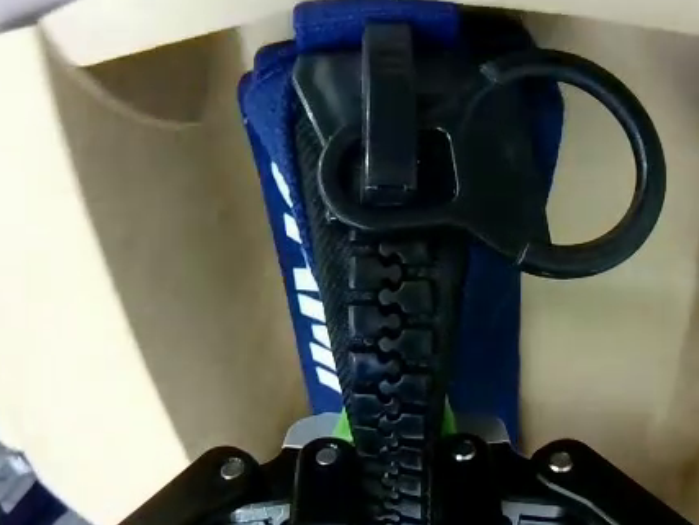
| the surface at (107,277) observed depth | 15.7 centimeters |
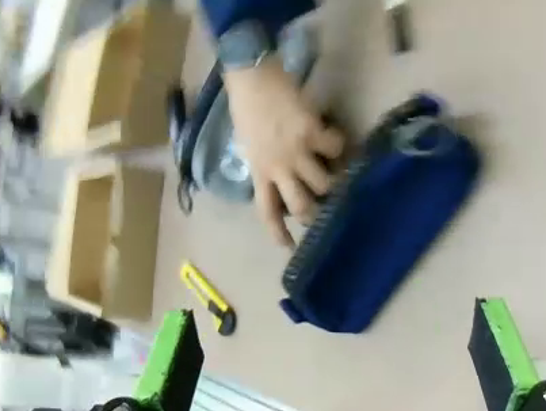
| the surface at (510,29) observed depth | 37.4 centimeters |
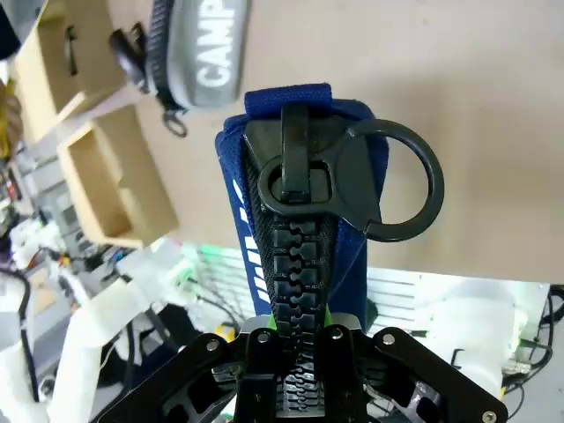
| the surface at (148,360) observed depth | 254.7 centimeters |
